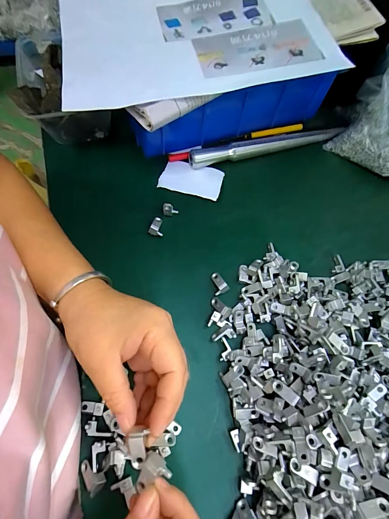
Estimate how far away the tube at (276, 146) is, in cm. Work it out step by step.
Edges: (189, 160), (343, 131)
Physical size ≈ 21.2 cm
Size in pixels = √((343 - 189)² + (160 - 131)²) = 157 px
Focal length ≈ 280 px
Distance = focal length × physical size / size in pixels = 280 × 21.2 / 157 = 37.8 cm
